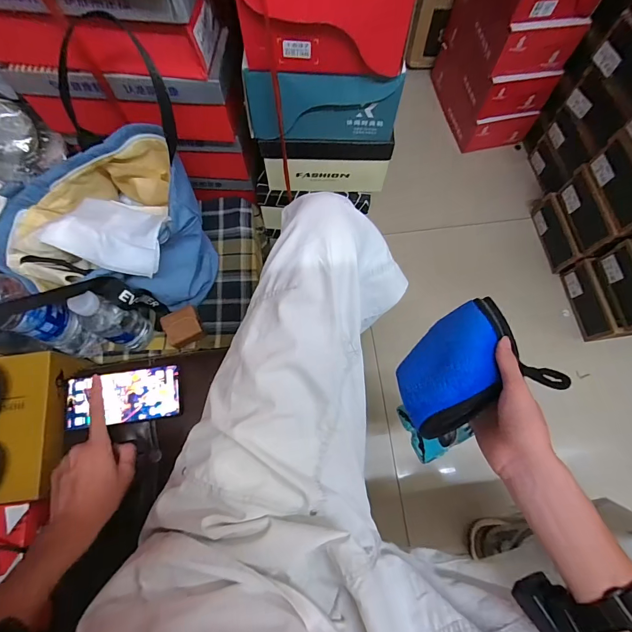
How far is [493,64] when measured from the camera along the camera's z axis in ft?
3.138

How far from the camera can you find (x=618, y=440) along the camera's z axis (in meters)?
1.103

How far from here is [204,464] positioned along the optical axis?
0.379m

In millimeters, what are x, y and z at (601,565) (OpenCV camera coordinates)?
(237, 207, 306)

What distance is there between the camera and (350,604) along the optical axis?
0.375m

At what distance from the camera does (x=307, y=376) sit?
39.0cm

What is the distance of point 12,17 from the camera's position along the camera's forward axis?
42.8cm

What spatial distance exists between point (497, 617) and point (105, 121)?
2.664ft

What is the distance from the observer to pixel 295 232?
402mm

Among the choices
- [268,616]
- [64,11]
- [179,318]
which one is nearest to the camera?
[268,616]

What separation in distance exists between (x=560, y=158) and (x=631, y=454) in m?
0.877

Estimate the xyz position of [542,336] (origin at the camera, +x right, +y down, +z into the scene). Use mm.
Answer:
(680, 63, 1103)

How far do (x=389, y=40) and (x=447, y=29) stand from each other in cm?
102.0

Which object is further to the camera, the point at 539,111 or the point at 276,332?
the point at 539,111

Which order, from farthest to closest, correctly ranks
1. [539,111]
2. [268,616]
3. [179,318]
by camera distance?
[539,111] → [179,318] → [268,616]

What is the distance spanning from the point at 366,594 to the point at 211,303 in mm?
470

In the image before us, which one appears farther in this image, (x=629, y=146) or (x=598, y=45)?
(x=598, y=45)

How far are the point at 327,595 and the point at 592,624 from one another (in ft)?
0.752

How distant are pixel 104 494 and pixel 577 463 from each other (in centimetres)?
141.6

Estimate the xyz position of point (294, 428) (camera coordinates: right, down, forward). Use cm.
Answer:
(-2.4, 12.2, 40.0)

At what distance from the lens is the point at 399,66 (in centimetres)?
44.6

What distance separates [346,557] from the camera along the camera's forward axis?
0.364 m
